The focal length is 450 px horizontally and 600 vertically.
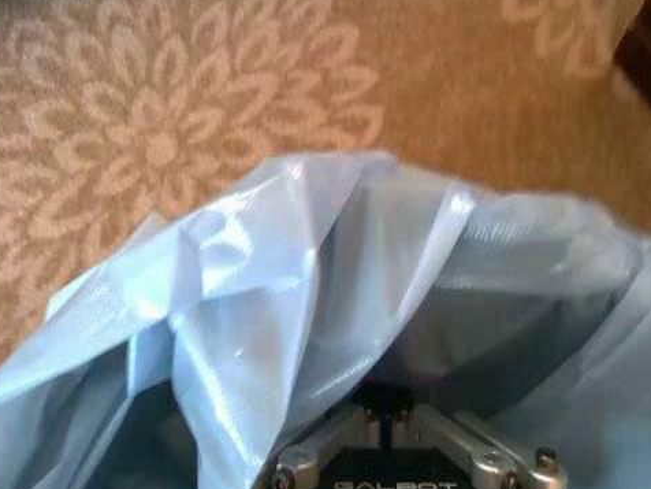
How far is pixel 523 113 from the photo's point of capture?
442mm

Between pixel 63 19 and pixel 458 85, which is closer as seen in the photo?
pixel 458 85

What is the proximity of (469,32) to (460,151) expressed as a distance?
118mm

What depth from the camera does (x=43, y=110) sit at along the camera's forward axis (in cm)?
48.2

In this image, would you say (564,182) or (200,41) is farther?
(200,41)

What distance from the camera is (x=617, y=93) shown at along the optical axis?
441 millimetres

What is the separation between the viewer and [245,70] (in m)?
0.48

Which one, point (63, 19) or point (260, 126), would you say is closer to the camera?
point (260, 126)

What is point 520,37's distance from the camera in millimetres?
472

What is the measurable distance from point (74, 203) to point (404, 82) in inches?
13.31

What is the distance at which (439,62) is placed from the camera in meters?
0.47

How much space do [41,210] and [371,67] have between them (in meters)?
0.34

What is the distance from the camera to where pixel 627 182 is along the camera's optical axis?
0.41 metres

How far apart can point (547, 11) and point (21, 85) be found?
1.879 feet

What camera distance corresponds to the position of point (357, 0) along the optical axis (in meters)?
0.50

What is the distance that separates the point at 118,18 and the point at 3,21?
12.6 centimetres

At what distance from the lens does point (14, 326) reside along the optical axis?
41.1cm

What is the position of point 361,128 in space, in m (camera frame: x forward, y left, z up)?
(0.450, -0.037, 0.088)

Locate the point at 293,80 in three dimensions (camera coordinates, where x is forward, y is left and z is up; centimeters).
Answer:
(47.5, 3.3, 12.9)

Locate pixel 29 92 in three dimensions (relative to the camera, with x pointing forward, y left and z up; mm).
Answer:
(491, 309, 119)

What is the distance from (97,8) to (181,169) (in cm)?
19.7
